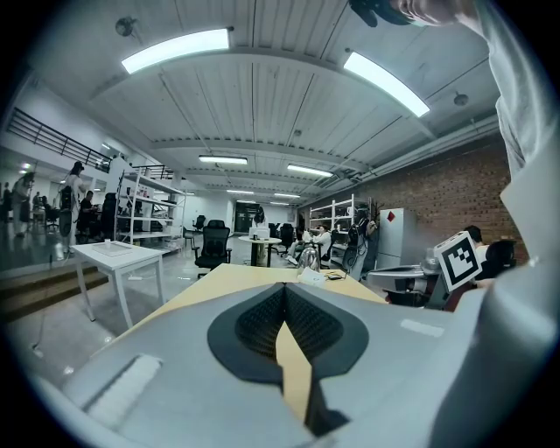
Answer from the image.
(1) Checking: how far is the spot at (164, 187) from my camera right now? Report lengths in metres.
Solution: roughly 2.66 m
(2) Let me know the depth of the spot at (366, 115). Report lengths in metres.
Solution: roughly 1.55 m
(3) For this image, determine the depth of the spot at (203, 128). Report lengths in metres.
Solution: roughly 2.05 m
(4) Give me the depth of the spot at (286, 157). Report lengths in metres.
Solution: roughly 3.28 m
